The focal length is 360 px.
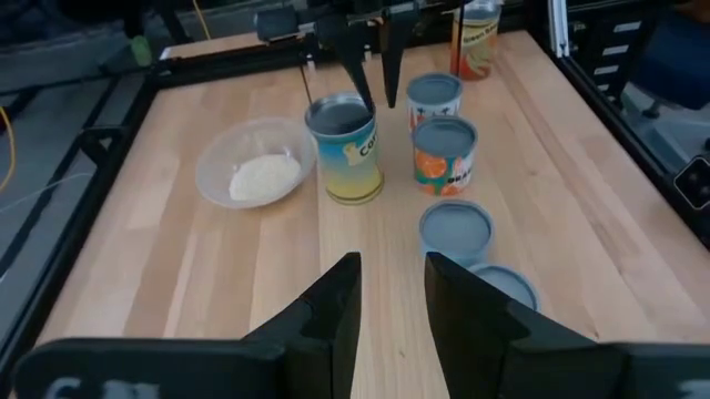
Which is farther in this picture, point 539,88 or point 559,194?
point 539,88

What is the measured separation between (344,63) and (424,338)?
0.797ft

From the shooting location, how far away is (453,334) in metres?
0.081

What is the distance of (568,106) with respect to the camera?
519 mm

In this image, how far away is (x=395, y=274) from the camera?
336 millimetres

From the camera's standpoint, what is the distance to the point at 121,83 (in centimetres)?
250.4

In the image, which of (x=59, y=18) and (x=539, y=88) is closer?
(x=539, y=88)

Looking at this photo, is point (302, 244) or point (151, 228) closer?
point (302, 244)

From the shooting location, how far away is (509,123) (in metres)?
0.509

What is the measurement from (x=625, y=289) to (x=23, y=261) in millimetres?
2182

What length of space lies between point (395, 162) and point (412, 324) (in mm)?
196

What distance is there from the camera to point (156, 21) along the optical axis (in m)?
2.584

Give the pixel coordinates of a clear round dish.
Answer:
[255, 176]

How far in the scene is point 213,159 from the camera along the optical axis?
1.580ft

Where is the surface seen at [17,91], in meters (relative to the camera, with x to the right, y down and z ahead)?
(-2.453, -0.804, 2.561)

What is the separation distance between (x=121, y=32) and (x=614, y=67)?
3.545m

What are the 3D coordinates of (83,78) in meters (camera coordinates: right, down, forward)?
(-1.946, -0.887, 2.519)

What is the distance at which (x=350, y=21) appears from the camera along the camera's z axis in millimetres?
304
